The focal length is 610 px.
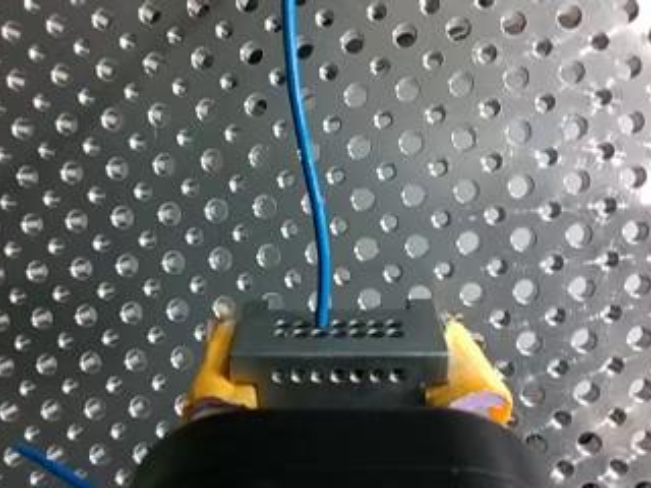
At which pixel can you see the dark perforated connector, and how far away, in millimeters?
(340,346), 116 millimeters

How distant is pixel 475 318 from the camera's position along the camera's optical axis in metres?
0.239

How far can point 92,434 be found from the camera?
26.2 cm

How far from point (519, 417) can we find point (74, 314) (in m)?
0.188

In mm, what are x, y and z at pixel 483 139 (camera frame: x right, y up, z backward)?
(60, 40, -235)

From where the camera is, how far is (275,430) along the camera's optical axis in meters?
0.080

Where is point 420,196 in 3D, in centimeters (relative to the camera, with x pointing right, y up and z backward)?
(3.7, 1.9, -24.0)

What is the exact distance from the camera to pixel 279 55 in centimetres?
24.4

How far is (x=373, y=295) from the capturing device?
0.802ft

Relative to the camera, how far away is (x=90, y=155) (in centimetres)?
25.6

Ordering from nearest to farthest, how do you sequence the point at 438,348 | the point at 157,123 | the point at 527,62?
the point at 438,348
the point at 527,62
the point at 157,123

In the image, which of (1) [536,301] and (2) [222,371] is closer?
(2) [222,371]

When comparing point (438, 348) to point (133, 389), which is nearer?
point (438, 348)

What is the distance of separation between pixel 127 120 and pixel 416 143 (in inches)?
4.64

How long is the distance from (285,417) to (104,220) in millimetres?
198

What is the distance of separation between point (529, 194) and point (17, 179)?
21.0 cm

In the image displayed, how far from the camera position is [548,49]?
231 millimetres

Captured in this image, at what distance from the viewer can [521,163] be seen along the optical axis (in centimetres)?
23.4
